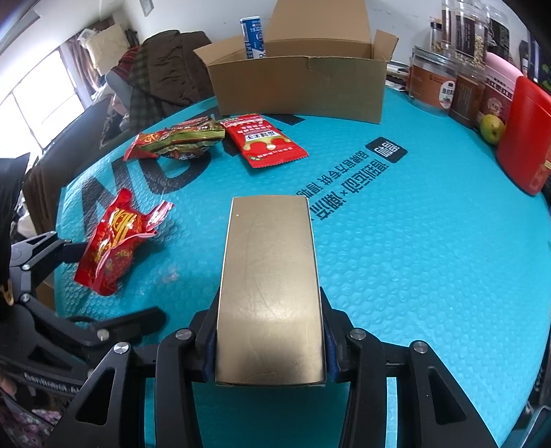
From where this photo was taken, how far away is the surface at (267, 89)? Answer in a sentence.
The camera sees the surface at (267, 89) at a depth of 24.1 centimeters.

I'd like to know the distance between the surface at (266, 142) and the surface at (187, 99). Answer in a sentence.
A string stretched from the surface at (266, 142) to the surface at (187, 99) would measure 70.5 centimeters.

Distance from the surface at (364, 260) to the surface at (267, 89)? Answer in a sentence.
The Euclidean distance from the surface at (267, 89) to the surface at (364, 260) measures 23.4 centimeters.

